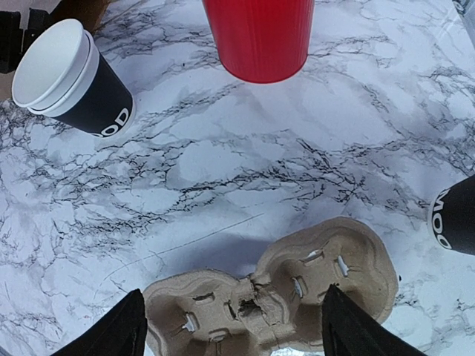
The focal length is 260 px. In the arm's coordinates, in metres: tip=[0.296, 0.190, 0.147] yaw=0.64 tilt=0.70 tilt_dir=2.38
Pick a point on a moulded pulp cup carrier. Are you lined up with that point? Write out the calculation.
Moulded pulp cup carrier: at (271, 293)
Spot straight below the gripper: (250, 271)
Offset right in the picture ≈ 0.016 m
Offset up in the picture ≈ -0.018 m
Picture right, in the arm's axes = (cos(yaw), sin(yaw)) = (cos(0.64), sin(0.64)) = (0.802, 0.597)
Picture up, in the arm's axes = (-sin(yaw), cos(yaw)) = (-0.597, 0.802)
Move = offset right × picture right + offset up × picture up = 0.016 × (0.802, 0.597) + (-0.018) × (-0.597, 0.802) = (0.024, -0.005) m
New position = tip + move = (0.296, 0.190) + (0.024, -0.005) = (0.320, 0.185) m
Distance to move = √(0.024² + (-0.005)²) = 0.025 m
Lined up (within 0.02 m)? 0.025 ≥ 0.02, so no
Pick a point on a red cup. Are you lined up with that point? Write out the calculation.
Red cup: at (260, 37)
Spot straight below the gripper: (250, 271)
Offset right in the picture ≈ 0.017 m
Offset up in the picture ≈ 0.185 m
Picture right, in the arm's axes = (cos(yaw), sin(yaw)) = (cos(0.64), sin(0.64)) = (0.802, 0.597)
Picture up, in the arm's axes = (-sin(yaw), cos(yaw)) = (-0.597, 0.802)
Move = offset right × picture right + offset up × picture up = 0.017 × (0.802, 0.597) + 0.185 × (-0.597, 0.802) = (-0.097, 0.159) m
New position = tip + move = (0.296, 0.190) + (-0.097, 0.159) = (0.199, 0.349) m
Distance to move = √((-0.097)² + 0.159²) = 0.186 m
Lined up (within 0.02 m)? 0.186 ≥ 0.02, so no
